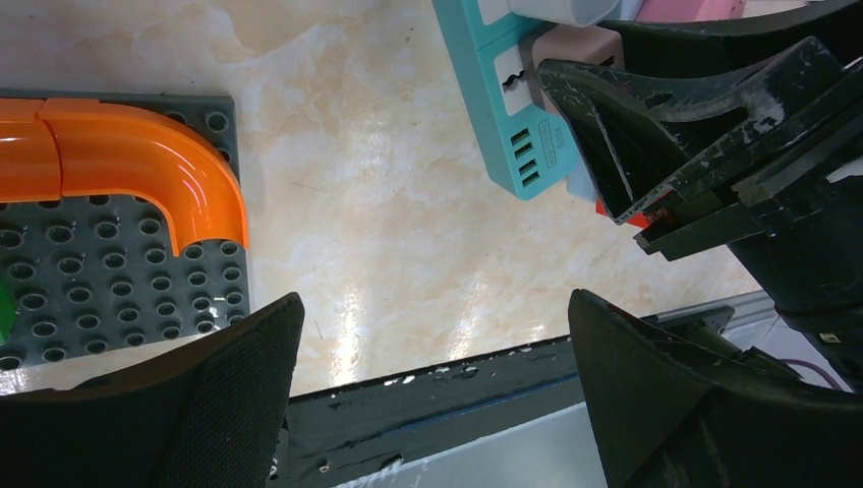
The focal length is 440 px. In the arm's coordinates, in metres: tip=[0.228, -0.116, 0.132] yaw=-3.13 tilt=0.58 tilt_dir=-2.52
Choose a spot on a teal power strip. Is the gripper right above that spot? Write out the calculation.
Teal power strip: at (528, 149)
Spot straight below the gripper: (334, 176)
Offset right in the image ≈ 0.107 m
Offset up in the image ≈ 0.008 m
Image right, in the arm's axes = (cos(yaw), sin(yaw)) = (cos(-3.13), sin(-3.13)) = (-1.000, -0.012)
Image up, in the arm's axes = (-sin(yaw), cos(yaw)) = (0.012, -1.000)
Move = offset right · image right + offset up · image up = 0.107 · (-1.000, -0.012) + 0.008 · (0.012, -1.000) = (-0.107, -0.009) m
New position = tip + move = (0.228, -0.116) + (-0.107, -0.009) = (0.121, -0.125) m
Length of the move = √((-0.107)² + (-0.009)²) = 0.107 m
Lined up (within 0.02 m)? 0.107 ≥ 0.02, so no
